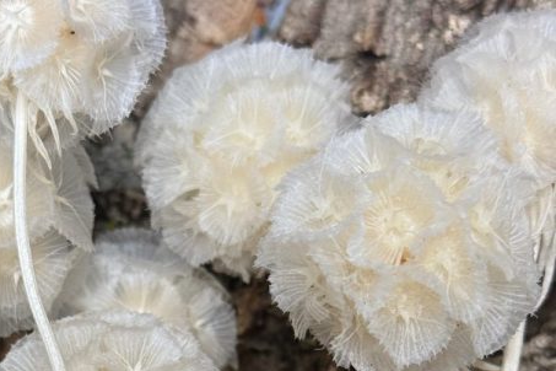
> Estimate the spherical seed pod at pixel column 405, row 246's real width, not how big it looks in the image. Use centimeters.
3.5 cm
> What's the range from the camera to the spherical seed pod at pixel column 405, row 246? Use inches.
6.7 in
